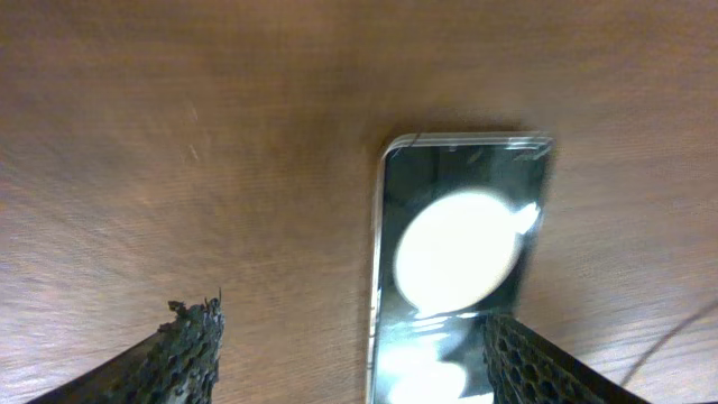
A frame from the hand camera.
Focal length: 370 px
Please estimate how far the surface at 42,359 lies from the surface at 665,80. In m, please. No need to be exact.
Roughly 0.27 meters.
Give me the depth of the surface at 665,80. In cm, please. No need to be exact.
Roughly 15 centimeters.
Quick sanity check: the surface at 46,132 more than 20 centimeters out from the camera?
No.
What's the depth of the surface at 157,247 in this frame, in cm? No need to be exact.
Roughly 12 centimeters.
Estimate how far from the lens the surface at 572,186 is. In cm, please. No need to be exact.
Roughly 16 centimeters.
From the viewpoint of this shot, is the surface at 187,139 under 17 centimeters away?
Yes.
